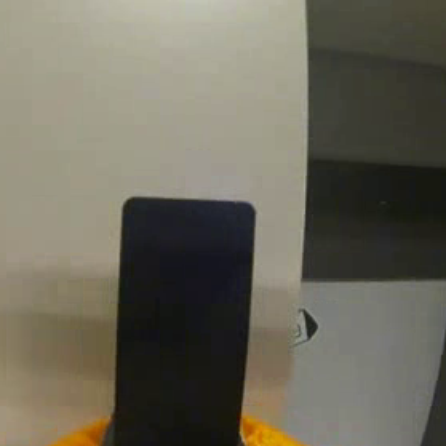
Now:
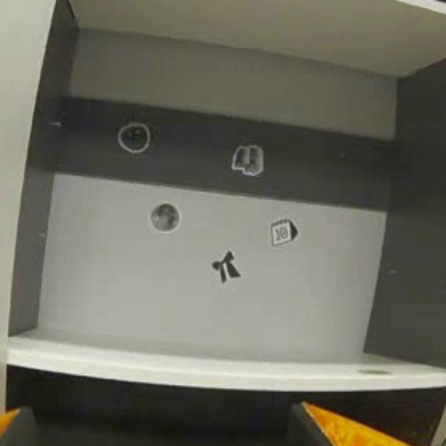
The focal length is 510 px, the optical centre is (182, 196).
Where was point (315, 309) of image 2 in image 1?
[348, 427]
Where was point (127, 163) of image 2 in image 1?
hidden
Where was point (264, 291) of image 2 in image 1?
hidden
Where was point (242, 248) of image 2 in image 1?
hidden
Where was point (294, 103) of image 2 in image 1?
hidden
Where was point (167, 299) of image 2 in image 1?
hidden
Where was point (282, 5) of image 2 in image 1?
out of view
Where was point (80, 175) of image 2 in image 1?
out of view
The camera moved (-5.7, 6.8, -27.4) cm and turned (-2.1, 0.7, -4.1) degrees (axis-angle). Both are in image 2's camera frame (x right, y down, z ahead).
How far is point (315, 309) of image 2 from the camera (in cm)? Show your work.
Same point in image 1: (348, 427)
Lens distortion: too large to triangulate
Estimated depth: about 74.2 cm
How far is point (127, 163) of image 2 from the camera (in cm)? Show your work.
Same point in image 1: hidden, so can't triangulate
Estimated depth: about 69.9 cm
